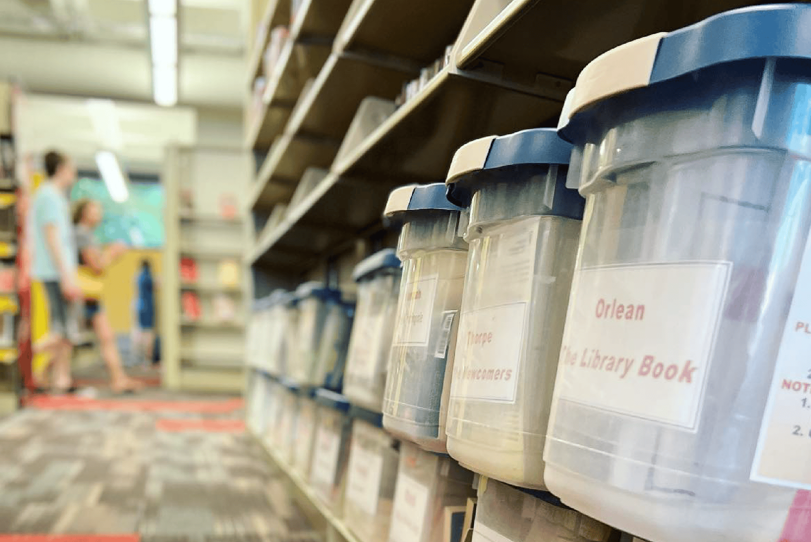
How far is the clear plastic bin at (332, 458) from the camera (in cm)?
186.6
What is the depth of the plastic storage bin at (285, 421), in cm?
270.1
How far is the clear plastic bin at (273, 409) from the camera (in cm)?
310.4
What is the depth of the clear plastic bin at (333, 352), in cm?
211.5
